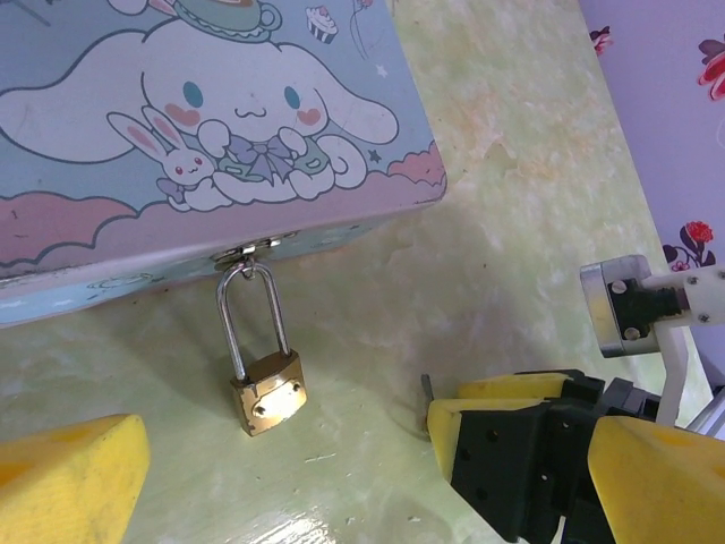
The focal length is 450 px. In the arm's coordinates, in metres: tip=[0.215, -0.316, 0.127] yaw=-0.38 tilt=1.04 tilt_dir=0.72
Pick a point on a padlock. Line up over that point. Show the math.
Padlock: at (269, 391)
Where the gripper would land: (200, 422)
Gap right in the image ≈ 0.019 m
Gap up in the image ≈ 0.012 m
Image right, in the arm's axes = (cos(yaw), sin(yaw)) = (cos(-0.38), sin(-0.38)) = (0.929, -0.371)
Image up, in the arm's axes = (-sin(yaw), cos(yaw)) = (0.371, 0.929)
Move = gap right * image right + gap up * image up = 0.019 * (0.929, -0.371) + 0.012 * (0.371, 0.929) = (0.022, 0.004) m
Target = tip + move = (0.215, -0.316) + (0.022, 0.004) = (0.237, -0.312) m
Distance to move = sqrt(0.022^2 + 0.004^2) = 0.022 m
Lined up before moving (within 0.02 m)? 0.022 >= 0.02, so no
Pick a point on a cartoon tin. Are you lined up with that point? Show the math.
Cartoon tin: at (171, 149)
Where the gripper would land: (200, 422)
Gap right in the image ≈ -0.042 m
Gap up in the image ≈ 0.068 m
Image right, in the arm's axes = (cos(yaw), sin(yaw)) = (cos(-0.38), sin(-0.38)) = (0.929, -0.371)
Image up, in the arm's axes = (-sin(yaw), cos(yaw)) = (0.371, 0.929)
Move = gap right * image right + gap up * image up = -0.042 * (0.929, -0.371) + 0.068 * (0.371, 0.929) = (-0.014, 0.079) m
Target = tip + move = (0.215, -0.316) + (-0.014, 0.079) = (0.201, -0.237) m
Distance to move = sqrt((-0.014)^2 + 0.079^2) = 0.080 m
Lined up (within 0.02 m)? 0.080 >= 0.02, so no
